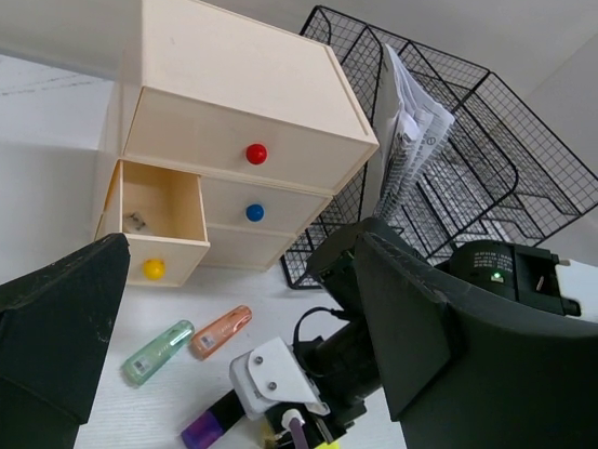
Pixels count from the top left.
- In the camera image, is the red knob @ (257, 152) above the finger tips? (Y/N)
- Y
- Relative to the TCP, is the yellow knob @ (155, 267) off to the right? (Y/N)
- N
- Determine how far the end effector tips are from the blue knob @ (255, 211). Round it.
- 30 cm
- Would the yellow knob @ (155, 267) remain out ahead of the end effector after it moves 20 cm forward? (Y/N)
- N
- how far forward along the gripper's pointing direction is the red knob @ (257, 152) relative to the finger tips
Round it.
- 19 cm
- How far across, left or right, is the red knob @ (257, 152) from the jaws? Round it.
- Right by 1 cm
